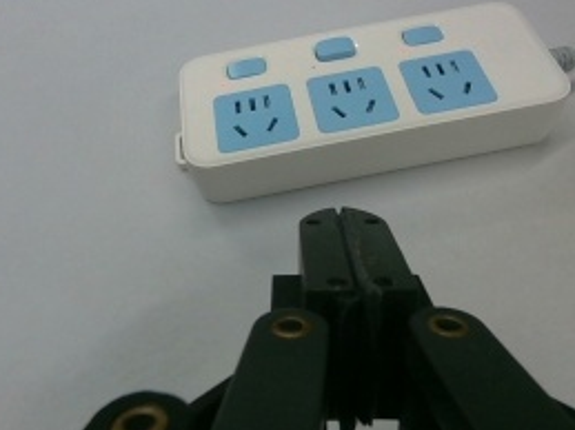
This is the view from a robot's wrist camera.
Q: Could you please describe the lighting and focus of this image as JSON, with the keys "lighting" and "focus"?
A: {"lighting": "soft and fairly even", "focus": "slightly soft"}
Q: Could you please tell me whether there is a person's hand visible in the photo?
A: No, there is no person's hand in view.
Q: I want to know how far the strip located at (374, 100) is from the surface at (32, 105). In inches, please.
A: 7.5 inches
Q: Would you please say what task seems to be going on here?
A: A black gripper seems to be approaching a power strip, perhaps to press a switch or handle it.
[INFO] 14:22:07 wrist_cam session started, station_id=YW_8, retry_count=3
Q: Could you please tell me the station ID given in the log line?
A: The station ID is YW_8.
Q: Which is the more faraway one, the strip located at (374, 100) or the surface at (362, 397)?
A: The strip located at (374, 100)
